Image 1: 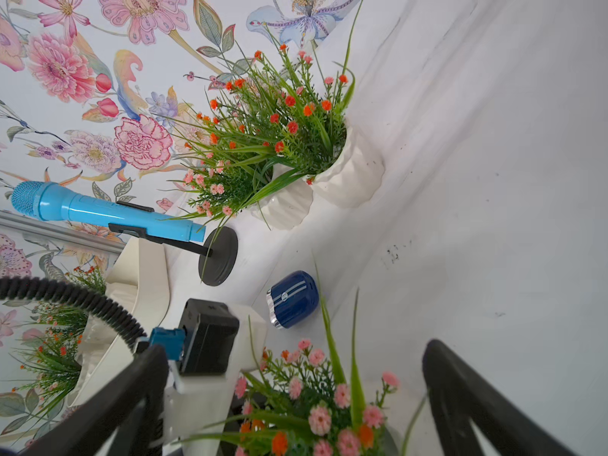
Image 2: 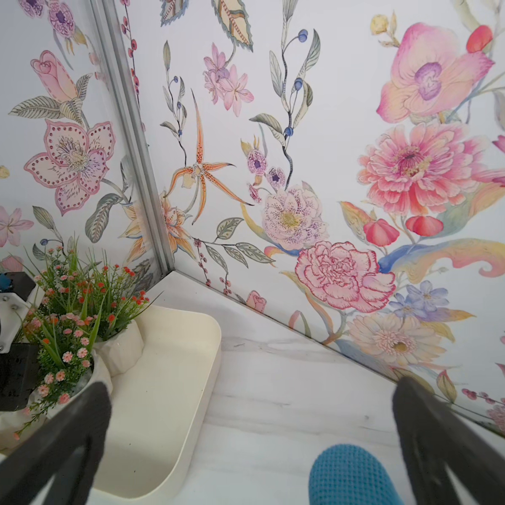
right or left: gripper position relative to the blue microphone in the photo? left
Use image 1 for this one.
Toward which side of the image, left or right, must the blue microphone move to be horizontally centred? right
